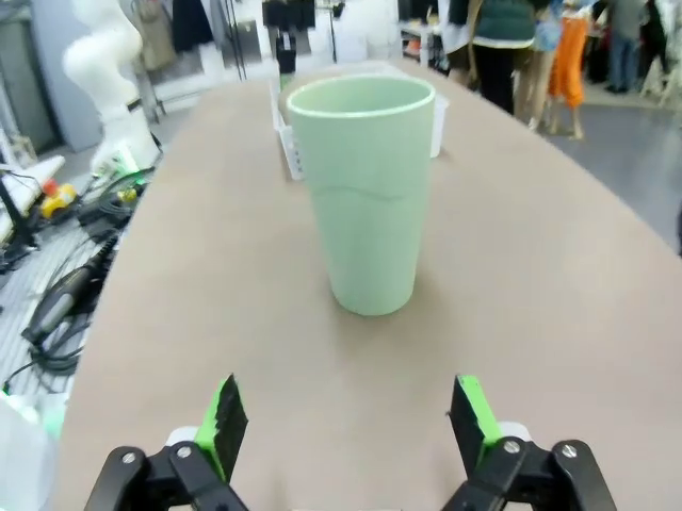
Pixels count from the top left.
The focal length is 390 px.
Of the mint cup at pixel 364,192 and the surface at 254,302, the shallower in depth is the mint cup at pixel 364,192.
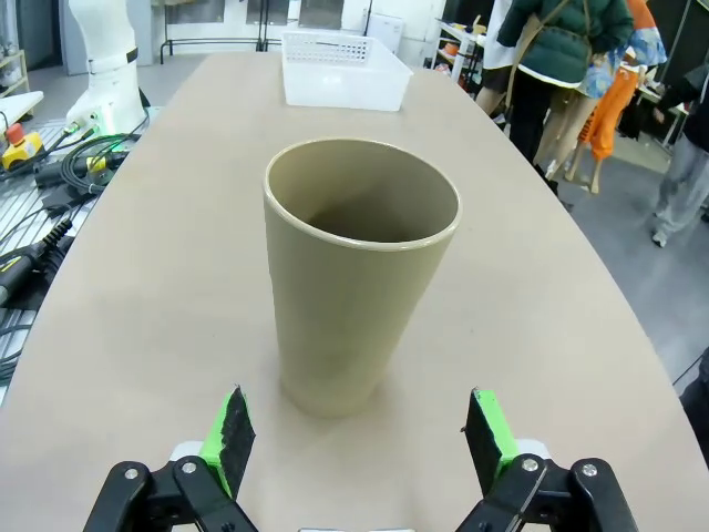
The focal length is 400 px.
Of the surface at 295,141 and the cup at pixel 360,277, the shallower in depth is the cup at pixel 360,277.
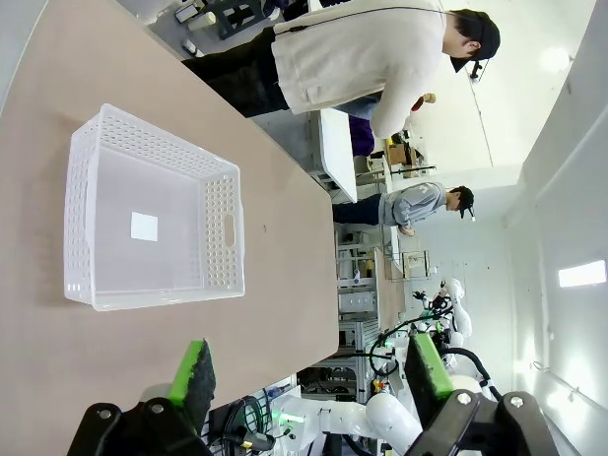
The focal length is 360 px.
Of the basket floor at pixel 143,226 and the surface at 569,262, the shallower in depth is the basket floor at pixel 143,226.
